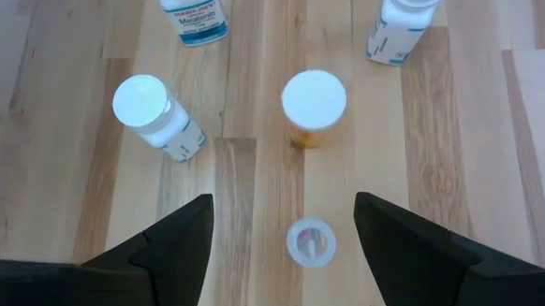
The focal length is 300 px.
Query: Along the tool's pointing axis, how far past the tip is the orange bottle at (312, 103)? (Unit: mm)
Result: 117 millimeters
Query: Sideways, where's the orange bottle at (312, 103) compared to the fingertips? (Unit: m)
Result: 0.029 meters to the right
